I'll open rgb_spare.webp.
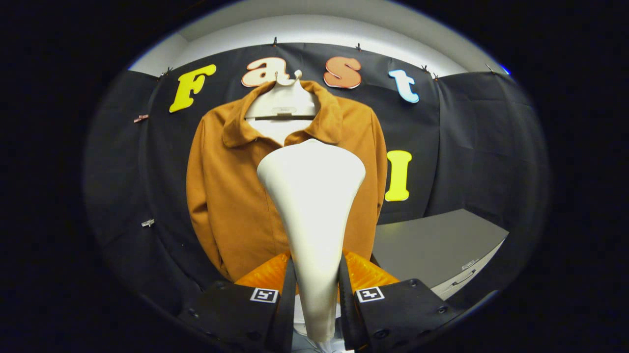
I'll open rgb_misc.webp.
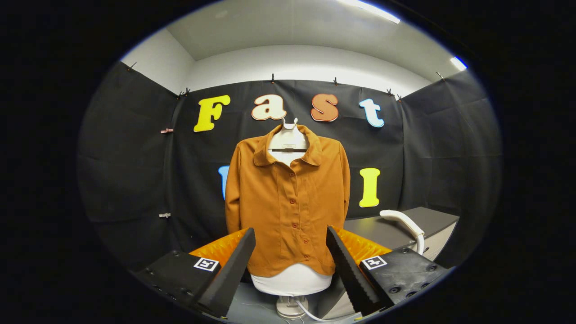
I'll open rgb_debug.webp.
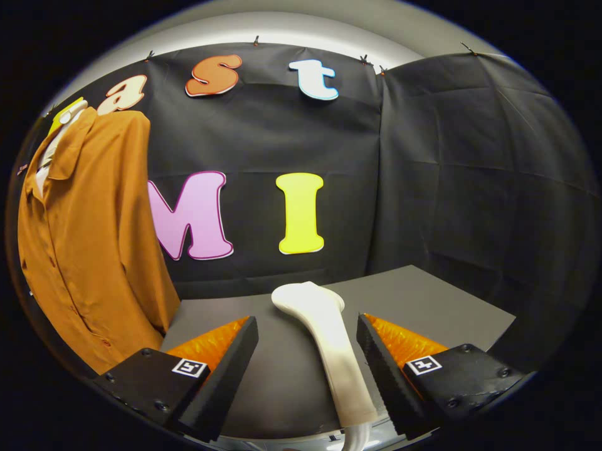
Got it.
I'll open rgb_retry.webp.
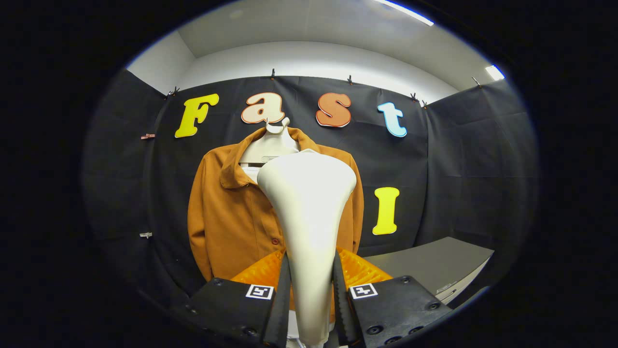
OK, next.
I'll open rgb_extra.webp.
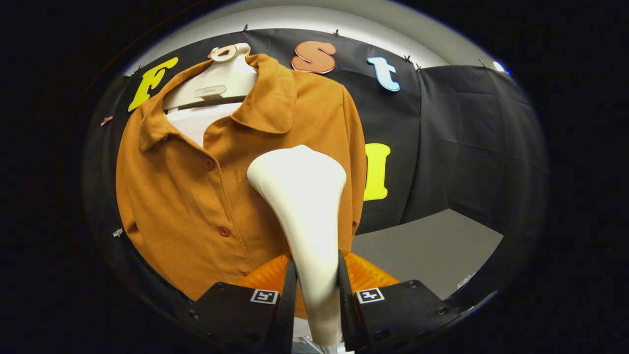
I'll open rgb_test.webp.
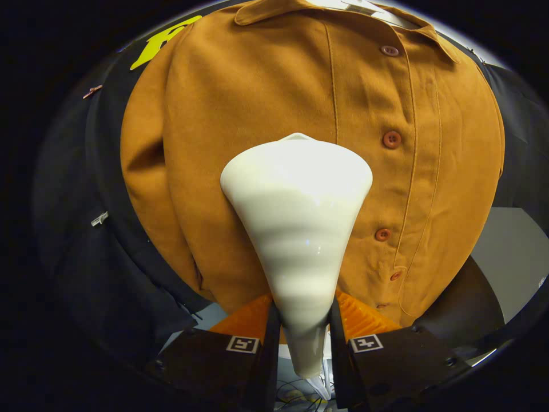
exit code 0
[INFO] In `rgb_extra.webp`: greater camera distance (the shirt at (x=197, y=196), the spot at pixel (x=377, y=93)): The spot at pixel (x=377, y=93)
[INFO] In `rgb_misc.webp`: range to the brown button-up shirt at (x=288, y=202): 472 mm
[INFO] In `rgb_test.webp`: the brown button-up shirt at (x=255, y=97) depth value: 106 mm
